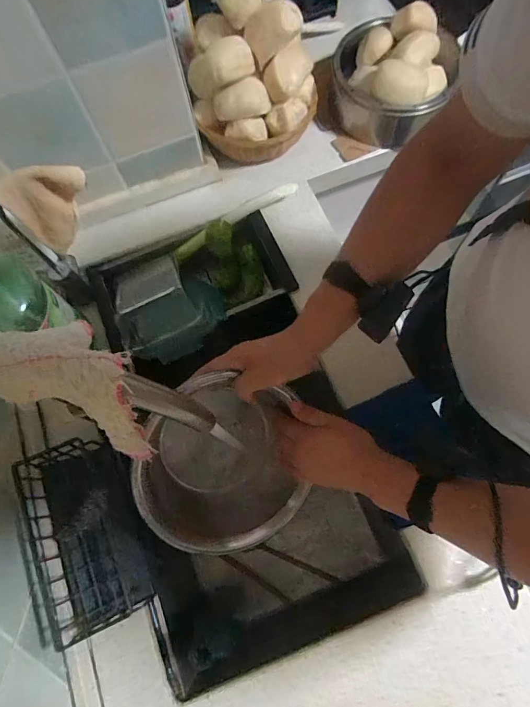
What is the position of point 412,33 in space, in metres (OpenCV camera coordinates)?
(0.266, -0.572, 0.718)

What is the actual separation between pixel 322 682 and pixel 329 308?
47.7 centimetres

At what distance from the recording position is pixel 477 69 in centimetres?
32.9

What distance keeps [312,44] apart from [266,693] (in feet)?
3.883

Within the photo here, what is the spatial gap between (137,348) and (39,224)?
0.697ft

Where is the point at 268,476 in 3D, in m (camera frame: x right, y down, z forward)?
(0.006, 0.191, 0.605)

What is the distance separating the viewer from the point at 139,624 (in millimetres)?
552

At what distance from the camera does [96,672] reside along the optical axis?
510mm

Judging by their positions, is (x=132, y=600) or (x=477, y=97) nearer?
(x=477, y=97)

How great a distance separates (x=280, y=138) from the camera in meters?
0.713

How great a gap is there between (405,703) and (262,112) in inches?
35.58

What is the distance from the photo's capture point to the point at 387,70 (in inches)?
28.12

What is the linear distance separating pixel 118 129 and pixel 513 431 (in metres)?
0.745

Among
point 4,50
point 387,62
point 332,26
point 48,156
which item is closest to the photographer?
point 4,50

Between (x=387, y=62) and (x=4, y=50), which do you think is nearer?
(x=4, y=50)

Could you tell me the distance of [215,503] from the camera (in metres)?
0.591

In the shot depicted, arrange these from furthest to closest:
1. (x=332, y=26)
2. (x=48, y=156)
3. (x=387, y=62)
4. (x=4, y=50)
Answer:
(x=332, y=26)
(x=387, y=62)
(x=48, y=156)
(x=4, y=50)

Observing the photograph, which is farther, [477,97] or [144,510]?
[144,510]

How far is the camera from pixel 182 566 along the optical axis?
24.77 inches

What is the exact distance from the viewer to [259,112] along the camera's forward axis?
69.0cm

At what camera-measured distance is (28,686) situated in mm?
435

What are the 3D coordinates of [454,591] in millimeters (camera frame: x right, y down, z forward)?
(260, 327, 527)

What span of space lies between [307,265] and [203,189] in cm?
25.1
